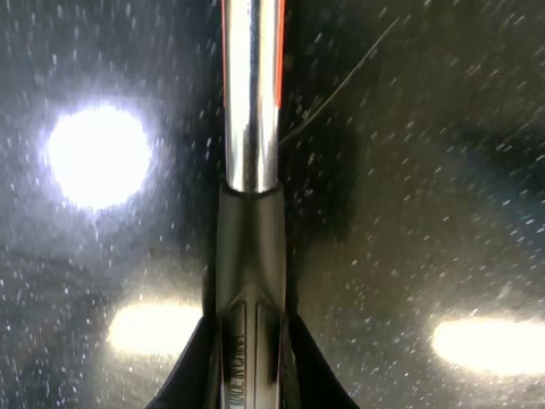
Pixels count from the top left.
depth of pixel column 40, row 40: 6.5 centimetres.
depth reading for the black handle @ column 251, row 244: 7.8 centimetres.
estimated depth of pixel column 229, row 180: 7.5 centimetres.
